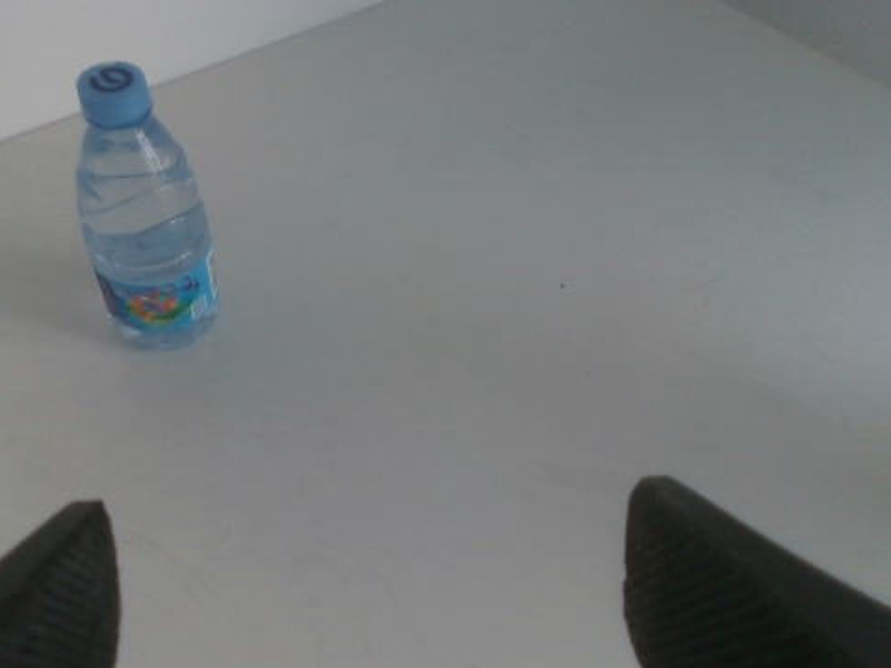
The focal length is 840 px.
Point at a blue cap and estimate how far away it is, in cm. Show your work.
Position in the image: (112, 84)
Edge pixels: (81, 100), (147, 89)
Apparent size = sqrt((147 - 81)^2 + (100 - 89)^2) = 67 px
True size ≈ 2.9 cm
Depth = focal length * true size / apparent size = 840 * 2.9 / 67 = 36.4 cm
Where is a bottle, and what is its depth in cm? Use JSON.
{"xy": [143, 221], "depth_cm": 41.0}
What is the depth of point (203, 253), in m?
0.449
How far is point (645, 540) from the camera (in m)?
0.112
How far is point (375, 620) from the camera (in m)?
0.380
